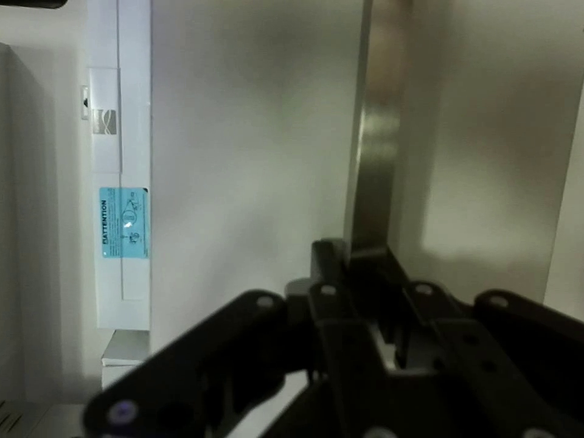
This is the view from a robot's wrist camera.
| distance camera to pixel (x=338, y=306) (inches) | 4.7 |
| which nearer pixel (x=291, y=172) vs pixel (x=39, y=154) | pixel (x=291, y=172) |
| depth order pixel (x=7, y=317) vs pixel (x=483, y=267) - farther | pixel (x=7, y=317) |
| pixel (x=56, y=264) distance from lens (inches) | 40.3 |
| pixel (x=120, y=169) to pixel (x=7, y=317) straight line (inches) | 26.5 |
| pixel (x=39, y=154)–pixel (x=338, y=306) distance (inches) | 41.1 |
